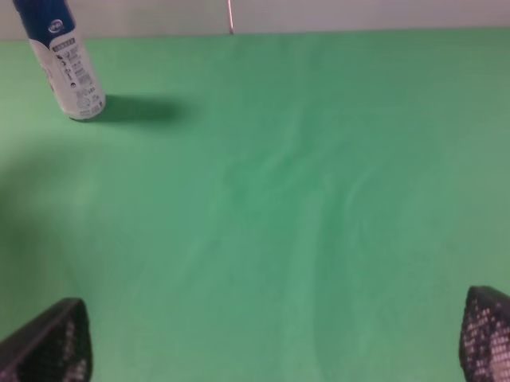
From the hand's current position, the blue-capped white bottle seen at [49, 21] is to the left.
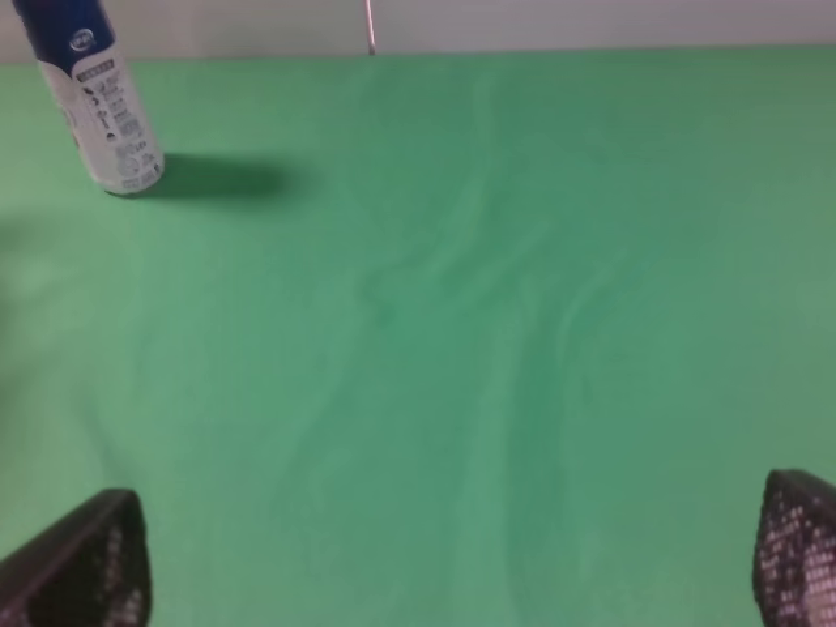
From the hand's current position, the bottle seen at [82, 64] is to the left.
